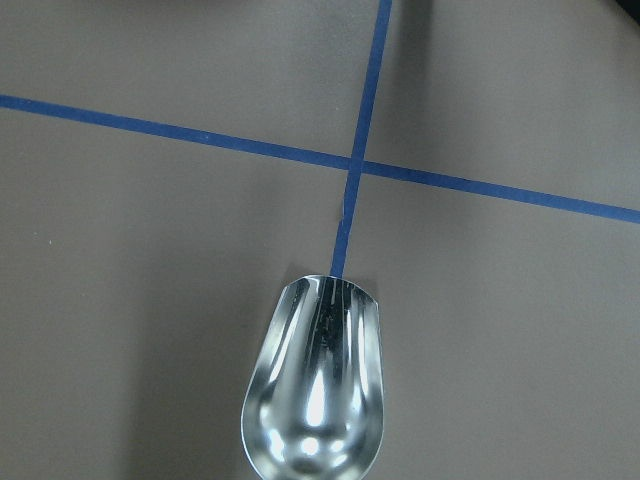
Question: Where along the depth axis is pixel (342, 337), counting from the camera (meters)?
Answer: 0.333m.

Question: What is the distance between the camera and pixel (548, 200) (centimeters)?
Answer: Estimated at 36.2cm.

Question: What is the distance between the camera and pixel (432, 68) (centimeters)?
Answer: I'd say 36.7cm.

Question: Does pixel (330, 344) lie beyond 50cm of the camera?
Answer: No

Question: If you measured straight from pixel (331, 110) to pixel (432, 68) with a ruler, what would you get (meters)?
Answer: Straight line: 0.087m.

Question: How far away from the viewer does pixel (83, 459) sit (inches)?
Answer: I'd say 13.5in.

